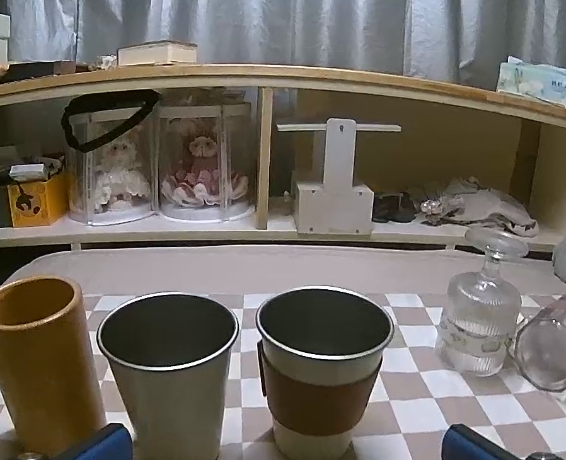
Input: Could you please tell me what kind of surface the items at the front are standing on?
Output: They are standing on a surface with a beige and white checkered pattern.
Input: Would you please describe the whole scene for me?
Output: Two metal cups, one with a brown sleeve, stand beside an orange-brown wooden-looking cup, with clear glass items off to the right. Behind them is a wooden shelf holding two dolls in clear cases, a white object with a flat bar on top, and assorted other things. Grey-blue curtains hang in the background.
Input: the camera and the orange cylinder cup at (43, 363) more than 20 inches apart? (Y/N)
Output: N
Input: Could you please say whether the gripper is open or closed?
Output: The gripper is open, with its two tips spread wide apart.
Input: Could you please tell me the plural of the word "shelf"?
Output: Shelves
